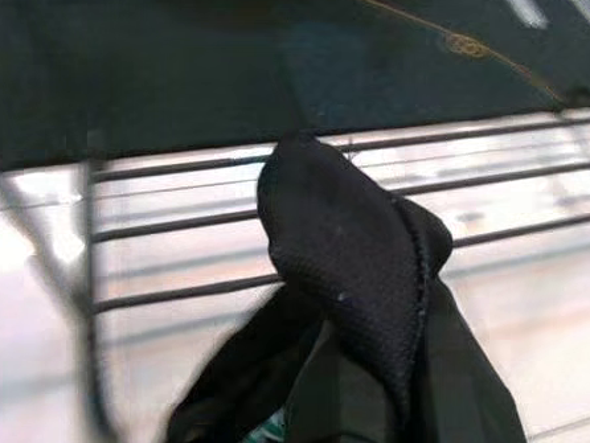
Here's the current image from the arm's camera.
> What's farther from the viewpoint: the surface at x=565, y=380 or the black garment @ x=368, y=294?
the surface at x=565, y=380
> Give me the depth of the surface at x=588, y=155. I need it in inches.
41.3 inches
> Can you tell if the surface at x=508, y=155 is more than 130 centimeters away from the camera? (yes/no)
no
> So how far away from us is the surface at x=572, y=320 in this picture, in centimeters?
84.5 centimeters
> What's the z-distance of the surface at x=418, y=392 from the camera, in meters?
0.066 meters
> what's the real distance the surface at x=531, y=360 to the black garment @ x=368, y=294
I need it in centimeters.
84.2 centimeters
